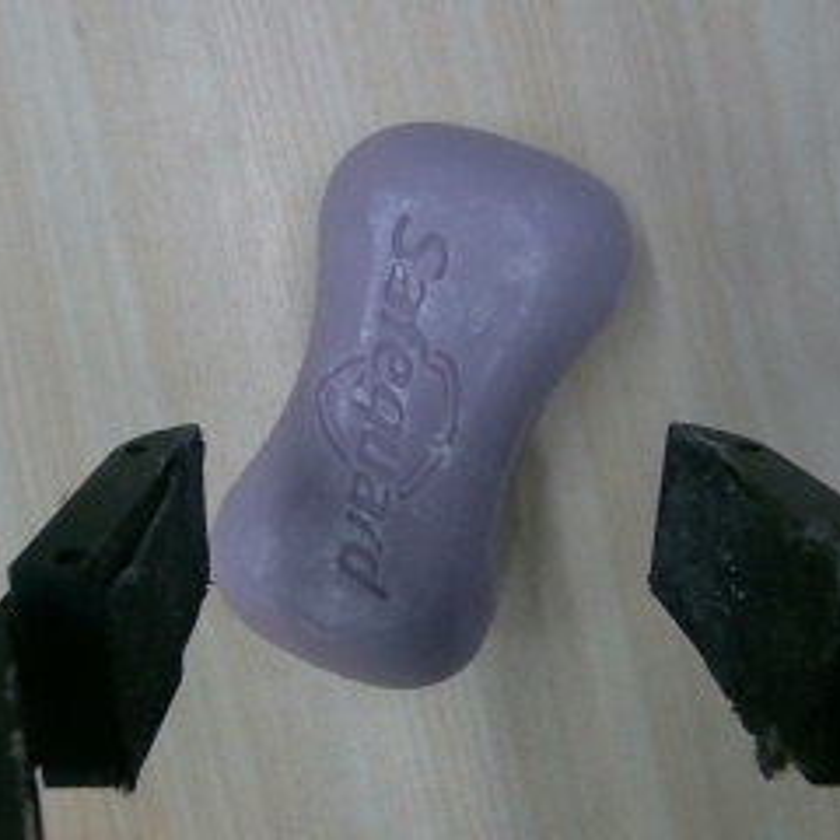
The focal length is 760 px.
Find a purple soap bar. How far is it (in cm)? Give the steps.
Pixel: (470, 229)
Edge pixels: (330, 670), (506, 142)
Size in the image = √((506 − 330)² + (670 − 142)²) = 557 px
True size ≈ 8.9 cm
Distance = focal length × true size / size in the image = 760 × 8.9 / 557 = 12.1 cm
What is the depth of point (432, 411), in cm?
11.6
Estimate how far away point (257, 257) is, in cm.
15.3
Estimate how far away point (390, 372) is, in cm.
11.7
